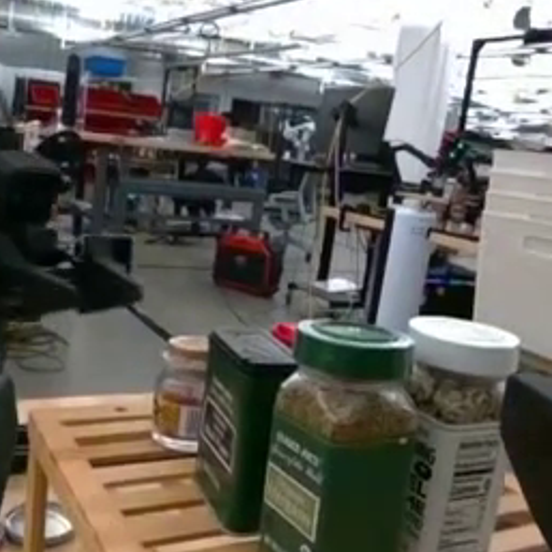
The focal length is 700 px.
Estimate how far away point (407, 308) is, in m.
2.330
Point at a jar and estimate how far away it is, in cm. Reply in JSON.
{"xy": [340, 454], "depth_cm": 24.8}
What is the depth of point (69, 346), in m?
3.244
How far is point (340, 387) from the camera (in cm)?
25.4
